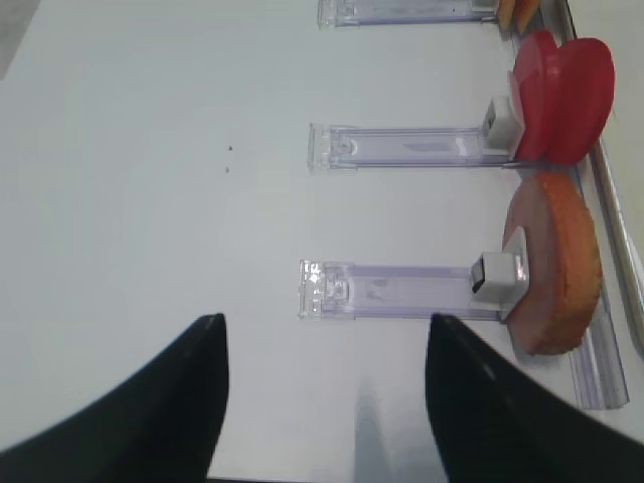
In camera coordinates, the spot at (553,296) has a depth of 22.5cm.
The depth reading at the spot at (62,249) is 35.1cm.
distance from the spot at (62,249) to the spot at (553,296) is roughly 31.5cm
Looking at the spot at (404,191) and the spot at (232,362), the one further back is the spot at (404,191).
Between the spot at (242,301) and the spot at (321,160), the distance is 12.0cm.
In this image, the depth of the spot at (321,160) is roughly 36.9cm.
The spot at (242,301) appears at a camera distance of 32.2cm.
